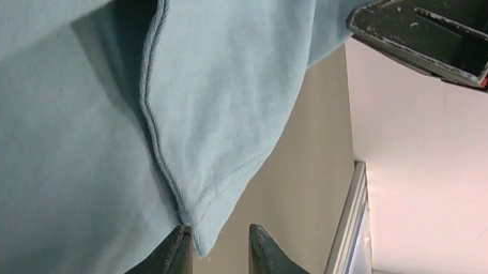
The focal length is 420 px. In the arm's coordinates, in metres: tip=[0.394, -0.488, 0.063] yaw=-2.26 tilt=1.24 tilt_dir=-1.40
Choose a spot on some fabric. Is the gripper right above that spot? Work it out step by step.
Fabric: pixel (84, 93)
Going straight down, the gripper lands at: (156, 227)
Offset right in the picture ≈ -0.035 m
Offset up in the picture ≈ 0.047 m
Picture right, in the arm's axes = (cos(yaw), sin(yaw)) = (cos(-2.26), sin(-2.26)) = (-0.636, -0.772)
Picture up, in the arm's axes = (-sin(yaw), cos(yaw)) = (0.772, -0.636)
Move = offset right · picture right + offset up · picture up = -0.035 · (-0.636, -0.772) + 0.047 · (0.772, -0.636) = (0.059, -0.003) m
Target = tip + move = (0.394, -0.488) + (0.059, -0.003) = (0.453, -0.491) m
Distance to move = √(0.059² + (-0.003)²) = 0.059 m
Lined up (within 0.02 m)? 0.059 ≥ 0.02, so no
